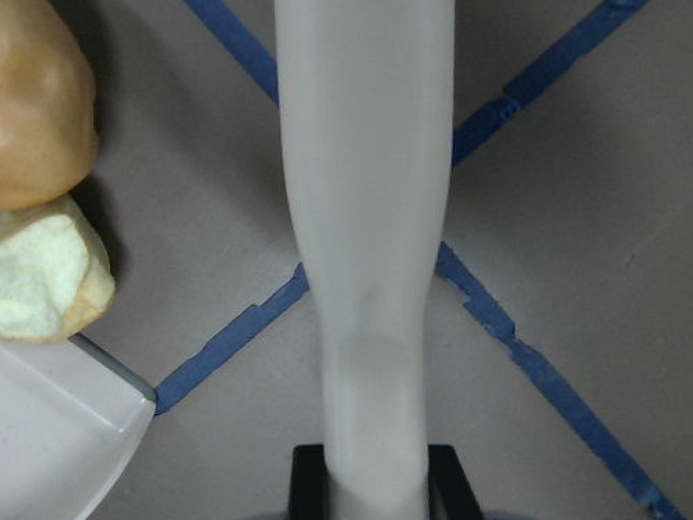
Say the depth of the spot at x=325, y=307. That's 14.7 cm.
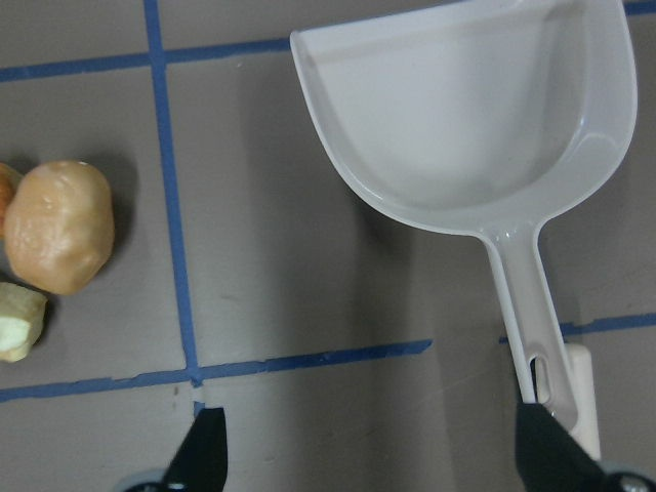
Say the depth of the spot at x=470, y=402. That's 37.5 cm.
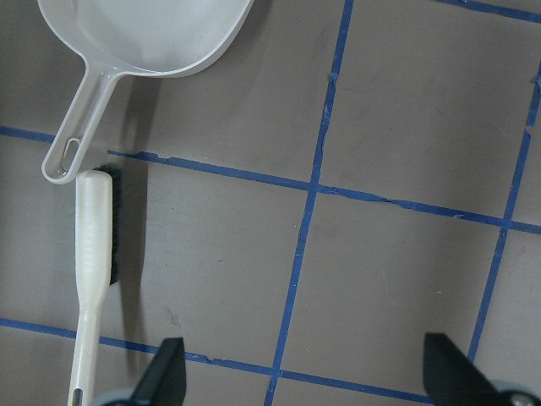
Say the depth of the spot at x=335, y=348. That's 50.0 cm.
